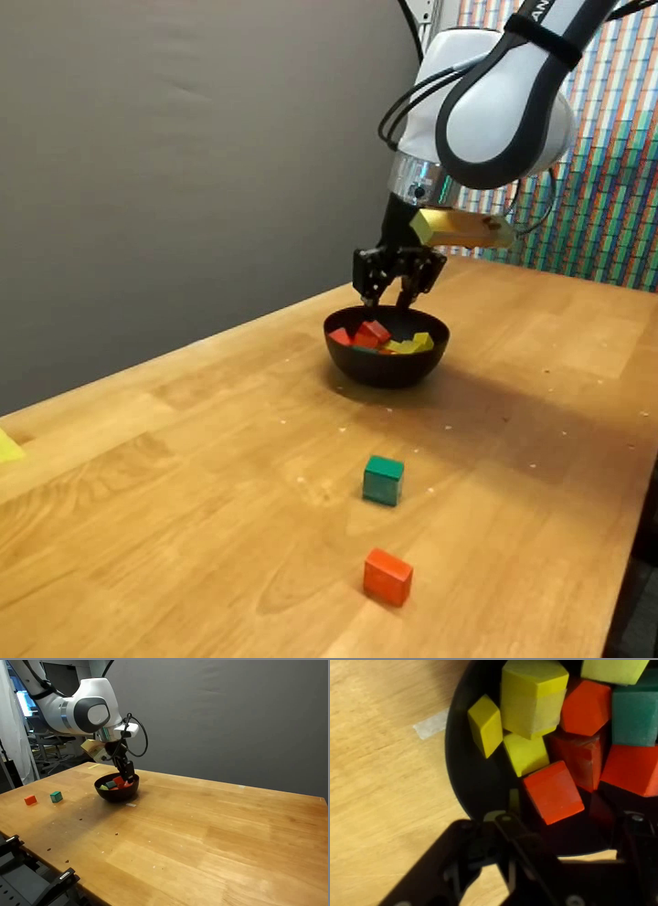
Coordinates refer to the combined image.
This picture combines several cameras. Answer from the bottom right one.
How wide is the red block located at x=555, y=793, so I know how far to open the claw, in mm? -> approximately 34 mm
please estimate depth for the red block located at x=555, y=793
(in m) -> approximately 0.184 m
